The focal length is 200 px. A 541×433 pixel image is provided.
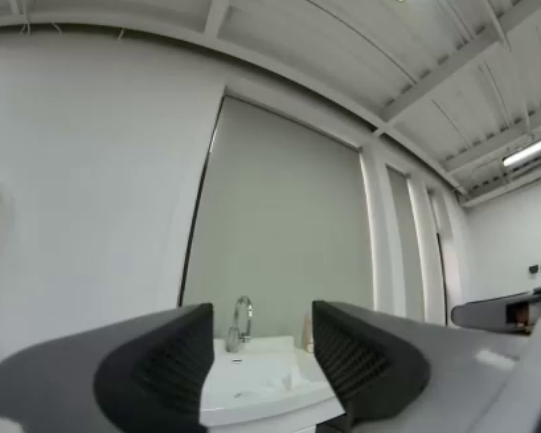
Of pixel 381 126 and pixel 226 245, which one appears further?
pixel 381 126

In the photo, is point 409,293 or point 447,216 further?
point 447,216

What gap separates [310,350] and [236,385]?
42.6 centimetres

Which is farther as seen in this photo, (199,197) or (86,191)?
(199,197)

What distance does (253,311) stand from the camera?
1.087 m

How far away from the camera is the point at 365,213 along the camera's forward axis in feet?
5.901

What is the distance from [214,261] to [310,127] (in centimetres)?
150.4

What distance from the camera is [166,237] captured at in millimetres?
847

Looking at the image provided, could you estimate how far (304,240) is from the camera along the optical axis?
1391 millimetres

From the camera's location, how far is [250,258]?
1.175m

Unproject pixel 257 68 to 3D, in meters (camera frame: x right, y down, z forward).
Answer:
(-0.110, -1.310, 1.497)

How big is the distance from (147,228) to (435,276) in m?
2.777

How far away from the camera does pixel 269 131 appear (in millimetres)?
1551

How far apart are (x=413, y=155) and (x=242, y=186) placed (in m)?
2.614

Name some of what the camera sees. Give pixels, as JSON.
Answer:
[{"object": "vanity", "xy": [258, 401]}]

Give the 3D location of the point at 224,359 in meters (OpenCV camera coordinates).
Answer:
(-0.187, 0.594, 0.715)

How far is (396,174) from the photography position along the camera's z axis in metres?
2.339

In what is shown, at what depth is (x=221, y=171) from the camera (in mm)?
1256
